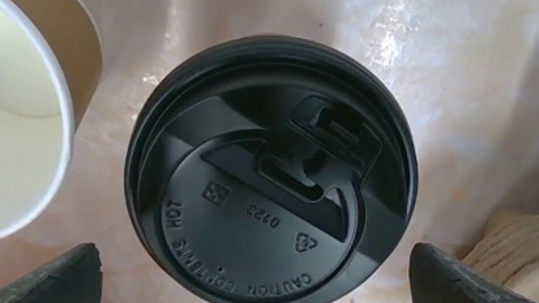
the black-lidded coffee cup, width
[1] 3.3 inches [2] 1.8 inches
[1] 3.3 inches
